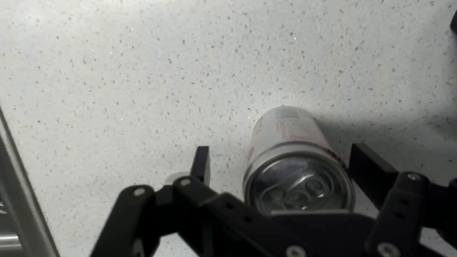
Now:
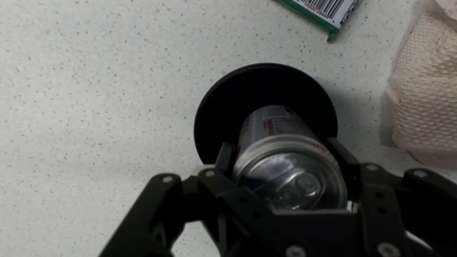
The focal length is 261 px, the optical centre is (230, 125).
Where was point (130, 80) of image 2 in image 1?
[311, 36]
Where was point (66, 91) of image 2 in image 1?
[228, 74]
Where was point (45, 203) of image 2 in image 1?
hidden
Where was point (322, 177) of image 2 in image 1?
moved
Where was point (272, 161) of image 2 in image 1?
moved
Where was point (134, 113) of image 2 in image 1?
[319, 81]
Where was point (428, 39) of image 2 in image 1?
out of view
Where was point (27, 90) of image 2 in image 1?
[181, 84]
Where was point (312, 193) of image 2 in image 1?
moved
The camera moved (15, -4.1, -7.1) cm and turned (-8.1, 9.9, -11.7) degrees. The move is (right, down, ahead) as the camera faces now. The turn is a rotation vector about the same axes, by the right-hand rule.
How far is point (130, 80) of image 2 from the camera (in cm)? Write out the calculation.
Match in image 1: (311, 36)
Lens distortion: small
Without the rotation = (311, 36) rotated by (8.1, -9.9, 11.7) degrees = (287, 12)
Parallax in x = 287 - 130 = 157 px
Pixels from centre = 287 - 230 = 57 px
Depth = (focal length * move right - pixels from centre * move ahead) / parallax = (261 * 15 - 57 * (-7.1)) / 157 = (3915 - (-404.7)) / 157 = 4319.7 / 157 = 27.5 cm
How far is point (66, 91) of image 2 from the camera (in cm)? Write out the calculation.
Match in image 1: (228, 74)
Lens distortion: small
Without the rotation = (228, 74) rotated by (8.1, -9.9, 11.7) degrees = (197, 30)
Parallax in x = 197 - 66 = 131 px
Pixels from centre = 197 - 230 = -33 px
Depth = (focal length * move right - pixels from centre * move ahead) / parallax = (261 * 15 - (-33) * (-7.1)) / 131 = (3915 - 234.3) / 131 = 3680.7 / 131 = 28.1 cm
